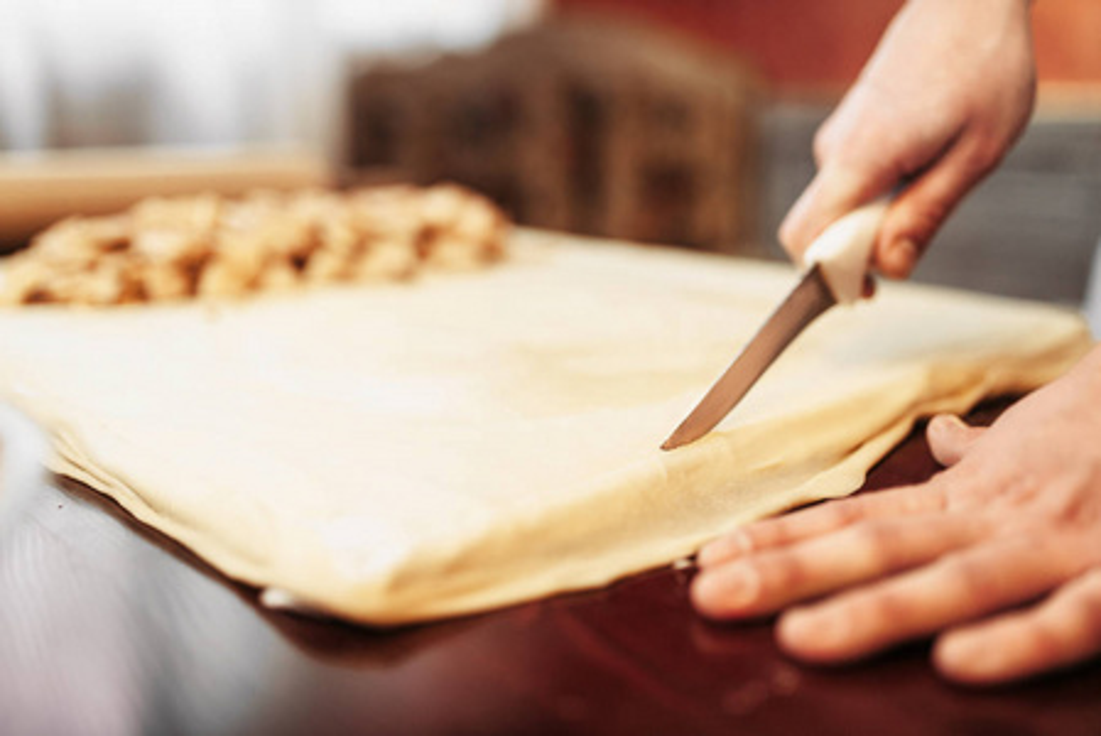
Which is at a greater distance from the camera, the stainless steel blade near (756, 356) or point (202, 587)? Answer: the stainless steel blade near (756, 356)
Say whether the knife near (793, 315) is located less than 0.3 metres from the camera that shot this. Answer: no
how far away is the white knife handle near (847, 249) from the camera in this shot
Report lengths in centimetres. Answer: 69.2 centimetres
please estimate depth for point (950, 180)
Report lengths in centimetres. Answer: 75.1 centimetres
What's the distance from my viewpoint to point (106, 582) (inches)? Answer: 21.5 inches
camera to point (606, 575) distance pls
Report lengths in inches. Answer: 21.6 inches
